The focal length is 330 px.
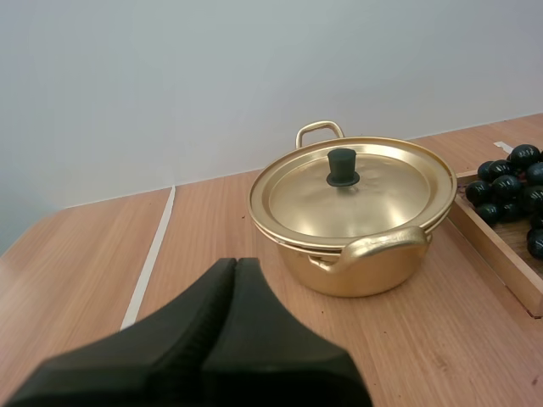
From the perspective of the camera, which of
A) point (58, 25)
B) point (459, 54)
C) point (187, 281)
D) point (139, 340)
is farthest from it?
point (459, 54)

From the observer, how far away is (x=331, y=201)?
26.0cm

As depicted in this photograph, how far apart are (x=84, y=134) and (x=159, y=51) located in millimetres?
160

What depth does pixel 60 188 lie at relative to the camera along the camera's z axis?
19.40 inches

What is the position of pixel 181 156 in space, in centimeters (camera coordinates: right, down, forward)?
(-14.0, -6.7, 47.9)

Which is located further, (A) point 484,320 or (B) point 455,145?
(B) point 455,145

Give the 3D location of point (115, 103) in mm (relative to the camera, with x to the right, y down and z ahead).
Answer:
(-213, -131, 431)

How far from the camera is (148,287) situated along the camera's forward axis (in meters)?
0.327

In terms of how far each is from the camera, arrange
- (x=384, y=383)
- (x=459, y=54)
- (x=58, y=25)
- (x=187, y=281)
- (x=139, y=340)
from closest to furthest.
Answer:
(x=139, y=340)
(x=384, y=383)
(x=187, y=281)
(x=58, y=25)
(x=459, y=54)

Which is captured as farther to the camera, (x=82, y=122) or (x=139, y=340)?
(x=82, y=122)

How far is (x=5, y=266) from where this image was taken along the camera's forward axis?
40.7 centimetres

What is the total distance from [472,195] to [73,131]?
488 millimetres

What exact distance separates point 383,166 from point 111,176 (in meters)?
0.394

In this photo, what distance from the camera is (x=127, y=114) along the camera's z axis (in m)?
0.440

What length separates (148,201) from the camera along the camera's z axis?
18.92 inches

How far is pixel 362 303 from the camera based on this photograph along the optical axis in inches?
10.51

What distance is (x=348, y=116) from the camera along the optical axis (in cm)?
46.5

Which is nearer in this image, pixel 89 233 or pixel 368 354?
pixel 368 354

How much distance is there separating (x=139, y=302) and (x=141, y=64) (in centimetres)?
28.7

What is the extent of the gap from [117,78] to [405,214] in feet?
1.252

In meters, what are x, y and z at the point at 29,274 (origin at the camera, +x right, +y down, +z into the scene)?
(-0.292, 0.084, 0.384)

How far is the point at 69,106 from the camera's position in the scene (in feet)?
1.405

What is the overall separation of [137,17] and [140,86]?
0.259ft
